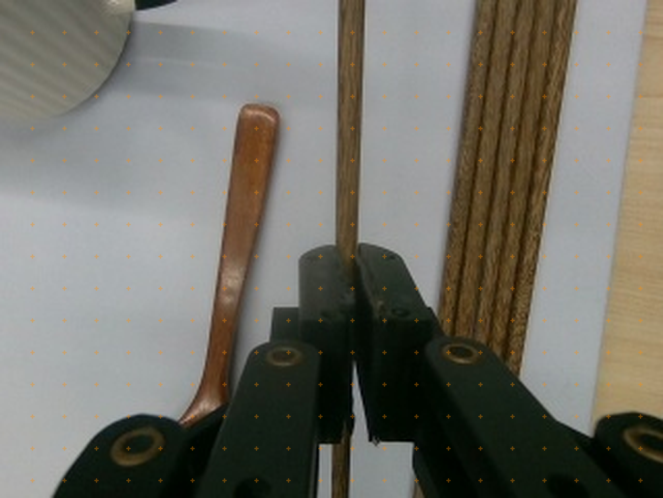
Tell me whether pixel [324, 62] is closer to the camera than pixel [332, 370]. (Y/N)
N
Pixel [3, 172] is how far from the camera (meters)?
Approx. 0.180 m
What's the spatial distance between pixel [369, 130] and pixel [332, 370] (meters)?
Approx. 0.115 m
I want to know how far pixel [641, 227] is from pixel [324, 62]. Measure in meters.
Approx. 0.143 m
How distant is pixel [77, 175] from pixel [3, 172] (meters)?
Approx. 0.034 m
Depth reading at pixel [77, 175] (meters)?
Approx. 0.178 m
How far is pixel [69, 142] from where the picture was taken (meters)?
Approx. 0.179 m
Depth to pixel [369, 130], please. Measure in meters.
Approx. 0.173 m
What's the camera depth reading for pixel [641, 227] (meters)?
Approx. 0.188 m
